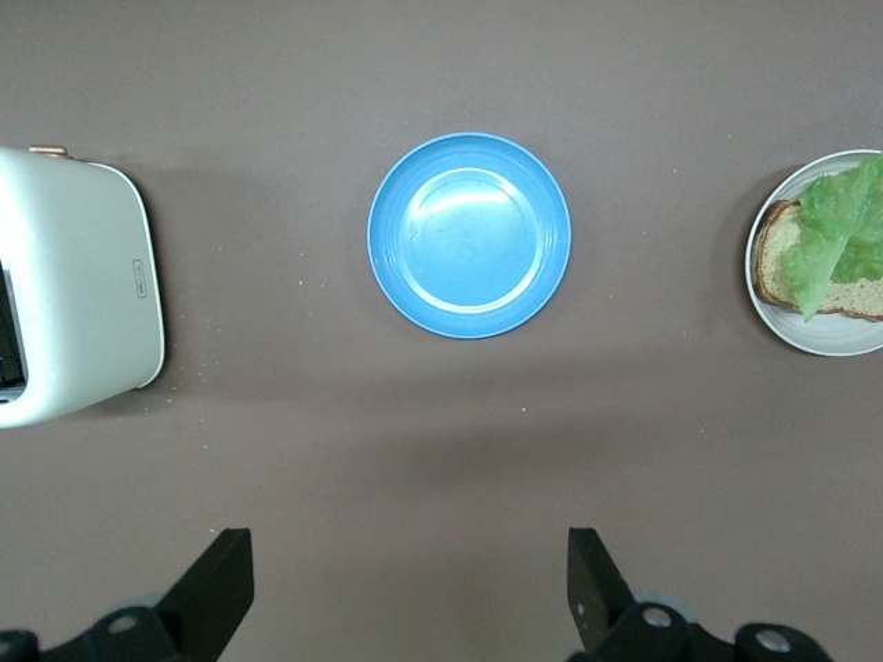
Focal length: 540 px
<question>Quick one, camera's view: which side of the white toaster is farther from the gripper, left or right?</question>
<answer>left</answer>
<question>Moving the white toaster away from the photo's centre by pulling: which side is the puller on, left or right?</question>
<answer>left</answer>
